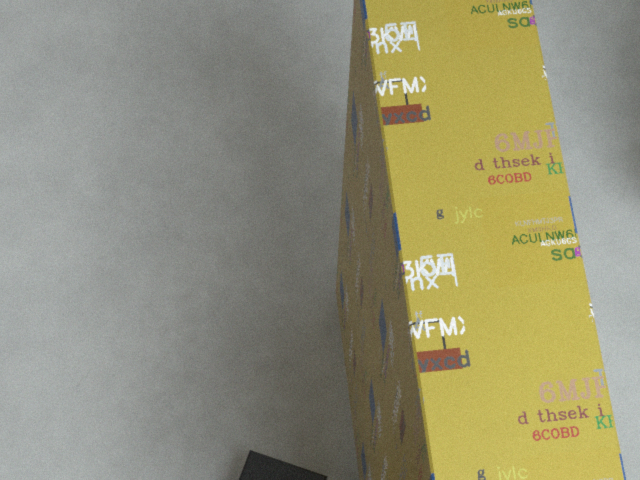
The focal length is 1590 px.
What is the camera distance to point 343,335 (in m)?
0.735

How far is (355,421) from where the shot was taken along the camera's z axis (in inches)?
27.99

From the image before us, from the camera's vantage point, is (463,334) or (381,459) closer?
(463,334)

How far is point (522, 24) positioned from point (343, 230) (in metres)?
0.194

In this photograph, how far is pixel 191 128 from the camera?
796 millimetres

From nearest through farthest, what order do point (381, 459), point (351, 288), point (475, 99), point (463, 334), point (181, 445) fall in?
point (463, 334)
point (475, 99)
point (381, 459)
point (351, 288)
point (181, 445)

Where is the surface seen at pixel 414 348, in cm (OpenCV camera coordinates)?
(2.7, 3.1, 45.3)

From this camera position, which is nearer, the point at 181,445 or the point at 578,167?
the point at 181,445

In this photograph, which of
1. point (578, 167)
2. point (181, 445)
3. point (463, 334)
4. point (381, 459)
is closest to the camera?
point (463, 334)

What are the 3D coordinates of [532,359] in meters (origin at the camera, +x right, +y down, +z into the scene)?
(0.061, 0.034, 0.452)

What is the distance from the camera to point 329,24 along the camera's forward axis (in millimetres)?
822

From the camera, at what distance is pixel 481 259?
46.5 centimetres

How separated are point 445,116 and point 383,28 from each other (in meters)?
0.036

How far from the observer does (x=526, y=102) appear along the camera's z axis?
1.597 feet

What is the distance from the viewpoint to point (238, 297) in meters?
0.758

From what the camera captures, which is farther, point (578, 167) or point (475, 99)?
point (578, 167)

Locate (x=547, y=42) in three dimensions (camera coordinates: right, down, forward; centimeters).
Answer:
(11.7, -10.2, 82.0)

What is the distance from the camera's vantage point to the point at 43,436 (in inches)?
28.67

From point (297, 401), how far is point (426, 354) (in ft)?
0.954

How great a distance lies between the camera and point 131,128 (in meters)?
0.795

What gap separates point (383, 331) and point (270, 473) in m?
0.169

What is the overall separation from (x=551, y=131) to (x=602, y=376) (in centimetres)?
7.9

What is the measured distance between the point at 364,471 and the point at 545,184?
0.805 feet
